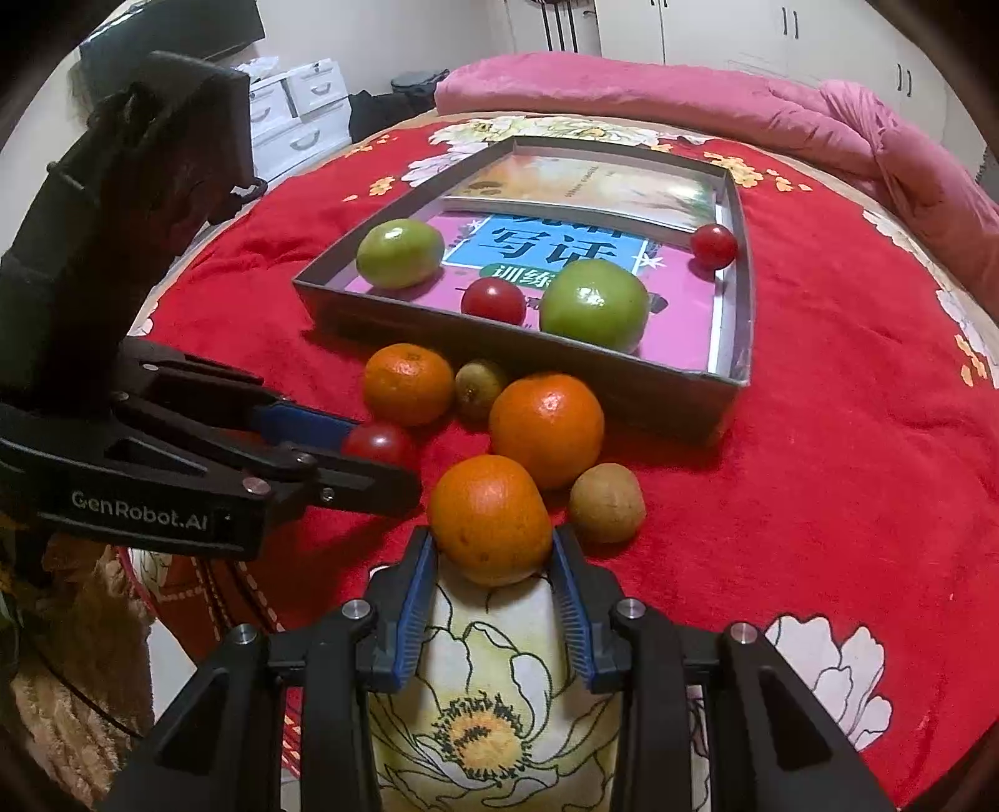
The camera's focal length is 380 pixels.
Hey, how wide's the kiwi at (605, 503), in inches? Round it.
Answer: That'd be about 1in.
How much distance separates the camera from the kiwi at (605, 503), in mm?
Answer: About 116mm from the camera.
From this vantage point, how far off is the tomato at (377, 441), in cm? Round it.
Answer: That's 14cm.
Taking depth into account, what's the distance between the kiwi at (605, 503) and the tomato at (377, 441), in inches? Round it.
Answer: 3in or so.
